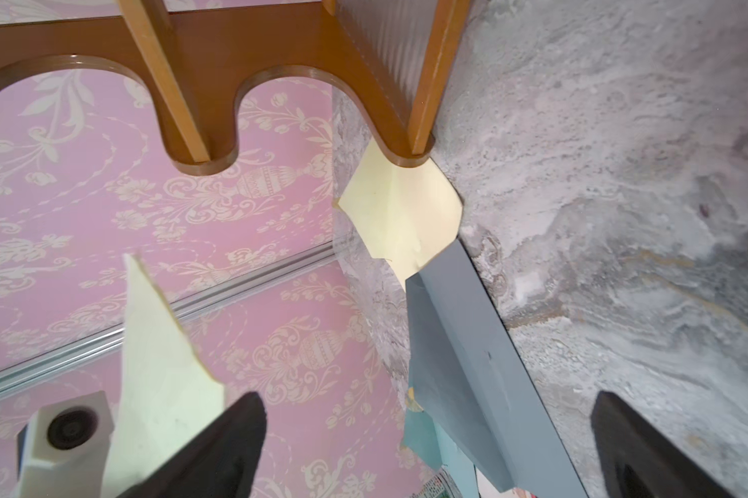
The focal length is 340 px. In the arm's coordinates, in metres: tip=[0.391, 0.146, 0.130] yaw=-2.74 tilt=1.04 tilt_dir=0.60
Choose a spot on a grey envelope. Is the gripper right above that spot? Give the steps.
Grey envelope: at (476, 394)
Spot straight below the gripper: (667, 260)
Offset right in the image ≈ -0.094 m
Offset up in the image ≈ -0.253 m
Image right, in the arm's axes = (cos(yaw), sin(yaw)) = (cos(-2.74), sin(-2.74)) = (-0.920, -0.391)
Image up, in the arm's axes = (-sin(yaw), cos(yaw)) = (0.391, -0.920)
Move = offset right × image right + offset up × image up = -0.094 × (-0.920, -0.391) + (-0.253) × (0.391, -0.920) = (-0.012, 0.270) m
Target = tip + move = (0.391, 0.146) + (-0.012, 0.270) = (0.379, 0.416) m
Length of the move = √((-0.012)² + 0.270²) = 0.270 m
Lined up (within 0.02 m)? 0.270 ≥ 0.02, so no
